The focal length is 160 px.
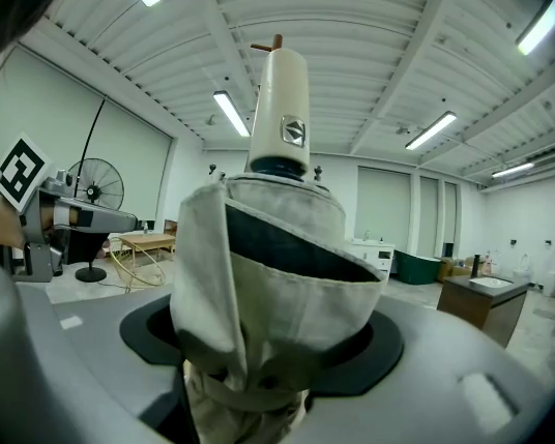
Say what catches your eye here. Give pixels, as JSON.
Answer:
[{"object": "umbrella", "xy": [274, 256]}]

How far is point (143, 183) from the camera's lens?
7.610 ft

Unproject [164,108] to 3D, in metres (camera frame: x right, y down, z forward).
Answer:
(-2.123, -2.145, 2.038)

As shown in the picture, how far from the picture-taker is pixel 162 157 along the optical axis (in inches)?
102.31

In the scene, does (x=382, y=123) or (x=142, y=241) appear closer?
(x=142, y=241)

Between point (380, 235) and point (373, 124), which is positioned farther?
point (380, 235)

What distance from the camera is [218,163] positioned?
3.588 meters

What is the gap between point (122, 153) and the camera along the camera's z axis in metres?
1.723

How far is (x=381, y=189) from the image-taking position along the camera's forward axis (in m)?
3.243

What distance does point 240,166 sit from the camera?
11.608 feet

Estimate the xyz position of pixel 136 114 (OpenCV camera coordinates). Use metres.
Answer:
(-2.437, -1.845, 1.683)

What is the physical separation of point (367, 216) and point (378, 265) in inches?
41.72

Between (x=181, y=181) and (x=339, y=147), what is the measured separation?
12.009 ft

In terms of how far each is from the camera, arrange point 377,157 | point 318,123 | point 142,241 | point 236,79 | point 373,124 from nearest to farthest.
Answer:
point 236,79 < point 142,241 < point 373,124 < point 318,123 < point 377,157

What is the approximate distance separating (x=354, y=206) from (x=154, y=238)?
3867mm

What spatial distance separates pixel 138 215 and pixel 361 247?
4397 millimetres

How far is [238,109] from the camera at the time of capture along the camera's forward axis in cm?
222.0

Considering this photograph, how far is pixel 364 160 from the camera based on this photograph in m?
3.254
